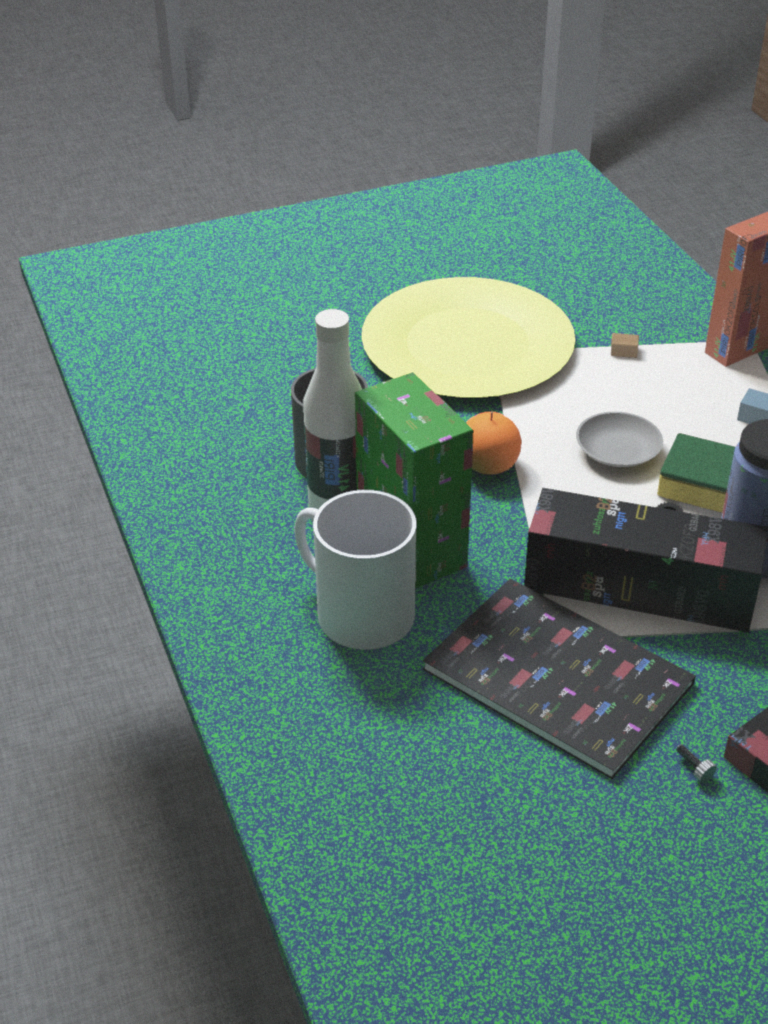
Along the camera's viewing axis, the point at (363, 357) is 5 ft out.
In camera coordinates, the book seen at (560, 676) has a depth of 4 ft.
The box seen at (419, 467) is at a depth of 4 ft.
